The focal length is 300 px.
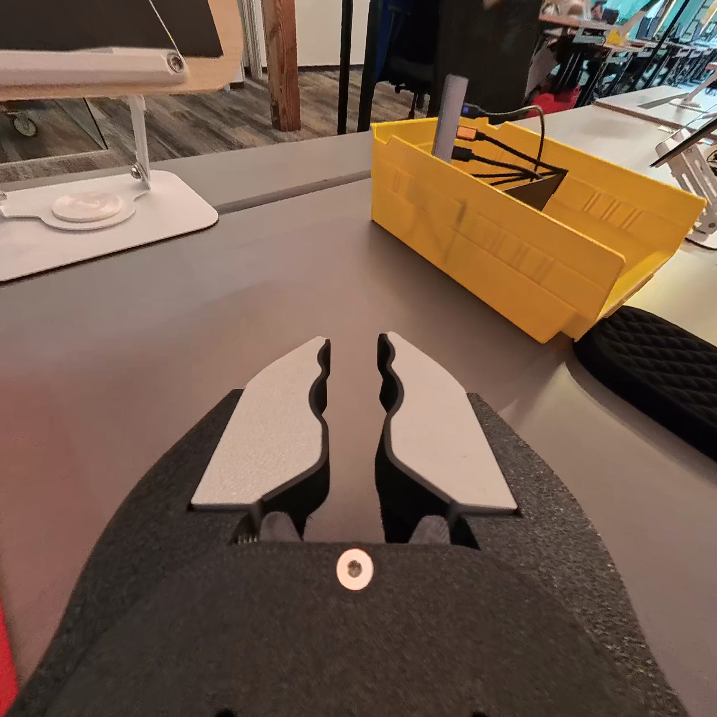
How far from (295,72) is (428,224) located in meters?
3.00

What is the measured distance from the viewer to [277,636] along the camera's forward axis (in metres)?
0.04

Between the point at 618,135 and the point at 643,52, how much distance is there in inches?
212.38

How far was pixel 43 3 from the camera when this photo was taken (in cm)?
19.3

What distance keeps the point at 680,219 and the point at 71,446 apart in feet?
1.85

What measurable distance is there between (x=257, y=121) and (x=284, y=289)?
129.99 inches

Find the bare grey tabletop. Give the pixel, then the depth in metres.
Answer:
(232, 310), 0.272 metres

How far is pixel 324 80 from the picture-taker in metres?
4.01

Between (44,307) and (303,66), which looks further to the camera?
(303,66)

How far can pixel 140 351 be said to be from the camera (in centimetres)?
23.3

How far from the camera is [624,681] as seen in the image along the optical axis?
3.9cm

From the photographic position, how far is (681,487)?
216 mm

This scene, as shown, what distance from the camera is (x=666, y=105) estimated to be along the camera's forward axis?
4.579 ft

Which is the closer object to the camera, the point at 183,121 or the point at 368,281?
the point at 368,281

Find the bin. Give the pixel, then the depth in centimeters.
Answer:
(504, 252), 27.3 centimeters

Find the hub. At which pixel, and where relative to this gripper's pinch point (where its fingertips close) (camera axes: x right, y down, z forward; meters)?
(450, 116), offset (0.086, -0.215, 0.134)

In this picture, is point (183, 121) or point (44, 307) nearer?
point (44, 307)

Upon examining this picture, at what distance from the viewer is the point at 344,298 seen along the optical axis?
0.30 meters

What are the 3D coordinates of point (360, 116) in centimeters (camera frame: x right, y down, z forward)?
(1.5, -177.7, 220.8)

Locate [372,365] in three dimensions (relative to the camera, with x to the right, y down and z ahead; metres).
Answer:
(0.011, 0.005, 0.252)
